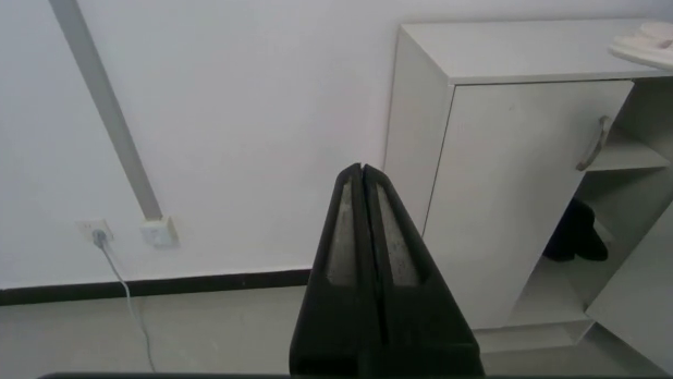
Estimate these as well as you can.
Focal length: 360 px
* **the open shelf @ 624,155 depth:** 31.2 inches
* **spatial distance pixel 85,243 to pixel 87,255:** 2.0 inches
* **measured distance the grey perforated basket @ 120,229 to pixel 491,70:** can't see any grey perforated basket
